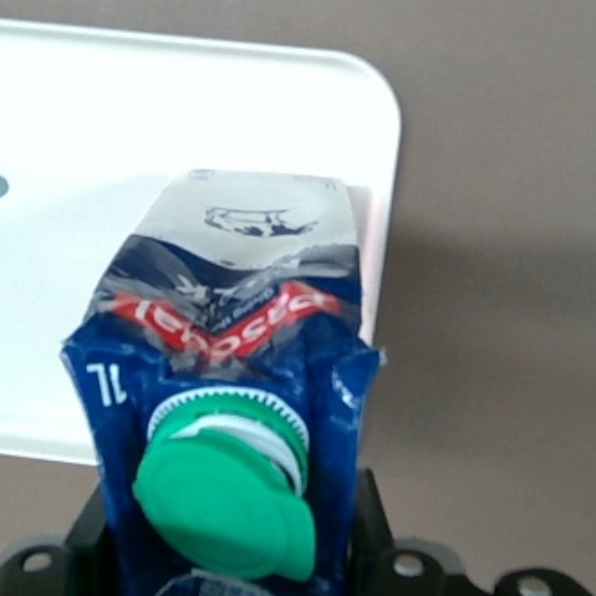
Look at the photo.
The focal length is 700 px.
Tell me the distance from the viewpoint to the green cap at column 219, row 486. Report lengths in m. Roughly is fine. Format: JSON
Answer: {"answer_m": 0.12}
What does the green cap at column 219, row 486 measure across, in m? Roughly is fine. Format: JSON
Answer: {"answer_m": 0.03}
